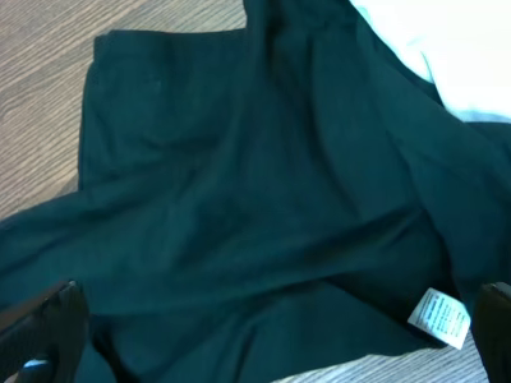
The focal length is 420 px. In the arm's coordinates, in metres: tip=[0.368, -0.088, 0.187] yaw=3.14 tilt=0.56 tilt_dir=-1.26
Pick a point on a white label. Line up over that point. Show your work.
White label: at (440, 318)
Where the gripper would land: (333, 231)
Gap right in the image ≈ 0.065 m
Gap up in the image ≈ -0.051 m
Image right, in the arm's axes = (cos(yaw), sin(yaw)) = (cos(3.14), sin(3.14)) = (-1.000, 0.002)
Image up, in the arm's axes = (-sin(yaw), cos(yaw)) = (-0.002, -1.000)
Move = gap right * image right + gap up * image up = 0.065 * (-1.000, 0.002) + (-0.051) * (-0.002, -1.000) = (-0.065, 0.051) m
Goal = tip + move = (0.368, -0.088) + (-0.065, 0.051) = (0.303, -0.037) m
Distance to move = sqrt((-0.065)^2 + 0.051^2) = 0.083 m
Lined up before the move (within 0.02 m)? 0.083 >= 0.02, so no
